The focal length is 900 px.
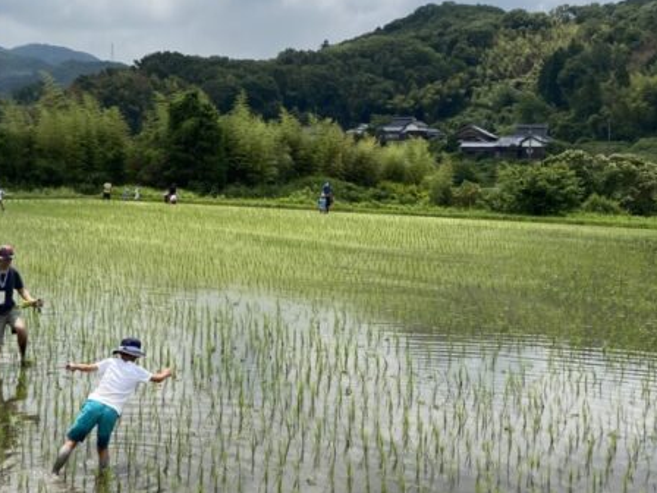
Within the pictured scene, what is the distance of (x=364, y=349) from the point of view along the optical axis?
12076 mm

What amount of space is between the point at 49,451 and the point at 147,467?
38.1 inches

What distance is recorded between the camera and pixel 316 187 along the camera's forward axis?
57.5m

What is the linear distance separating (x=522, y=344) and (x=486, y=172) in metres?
63.6

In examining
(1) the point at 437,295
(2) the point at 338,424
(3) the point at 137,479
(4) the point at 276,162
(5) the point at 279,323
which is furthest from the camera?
(4) the point at 276,162

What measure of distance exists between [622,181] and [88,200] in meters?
29.3

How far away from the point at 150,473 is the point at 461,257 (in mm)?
17375

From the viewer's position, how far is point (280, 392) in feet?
32.3

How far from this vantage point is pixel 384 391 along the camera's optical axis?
1004 cm

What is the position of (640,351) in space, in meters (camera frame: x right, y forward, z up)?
(4.29, 12.49, -1.43)

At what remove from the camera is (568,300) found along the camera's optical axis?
55.5ft

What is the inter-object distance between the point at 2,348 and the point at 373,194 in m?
46.5

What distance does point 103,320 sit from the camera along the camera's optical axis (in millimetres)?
13564

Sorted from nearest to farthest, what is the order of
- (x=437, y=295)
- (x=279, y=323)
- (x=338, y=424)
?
1. (x=338, y=424)
2. (x=279, y=323)
3. (x=437, y=295)

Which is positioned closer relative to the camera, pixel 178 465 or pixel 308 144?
pixel 178 465

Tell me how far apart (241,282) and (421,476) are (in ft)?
36.2

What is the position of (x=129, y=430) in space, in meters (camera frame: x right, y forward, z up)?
(-1.81, 8.32, -1.66)

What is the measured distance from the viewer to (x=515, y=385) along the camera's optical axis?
1035cm

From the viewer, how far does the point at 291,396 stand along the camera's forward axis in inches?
381

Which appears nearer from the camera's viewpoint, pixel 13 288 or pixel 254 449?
pixel 254 449

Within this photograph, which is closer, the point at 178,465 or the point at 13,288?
the point at 178,465

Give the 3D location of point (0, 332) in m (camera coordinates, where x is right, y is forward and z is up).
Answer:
(-3.93, 10.92, -1.02)

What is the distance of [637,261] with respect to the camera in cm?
2409
